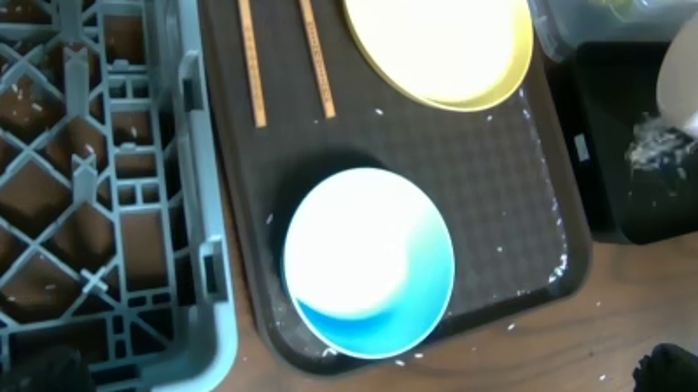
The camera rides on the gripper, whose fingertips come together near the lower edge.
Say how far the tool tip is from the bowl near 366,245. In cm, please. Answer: The distance from the fingertips to the bowl near 366,245 is 31cm.
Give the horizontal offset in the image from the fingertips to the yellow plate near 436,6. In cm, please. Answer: To line the gripper up with the yellow plate, it needs to move 7cm right.
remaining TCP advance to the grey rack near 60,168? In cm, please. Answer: The axial distance from the jaws to the grey rack is 23cm.
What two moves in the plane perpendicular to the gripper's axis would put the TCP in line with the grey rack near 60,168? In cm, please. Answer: To center the grey rack near 60,168 on the tool axis, the gripper moves 18cm left and 7cm down.
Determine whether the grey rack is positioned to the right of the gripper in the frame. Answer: Nope
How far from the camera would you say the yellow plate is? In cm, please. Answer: The yellow plate lies at roughly 49cm from the camera.
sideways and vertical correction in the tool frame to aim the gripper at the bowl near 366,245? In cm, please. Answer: To center the bowl near 366,245 on the tool axis, the gripper moves 1cm right and 15cm down.
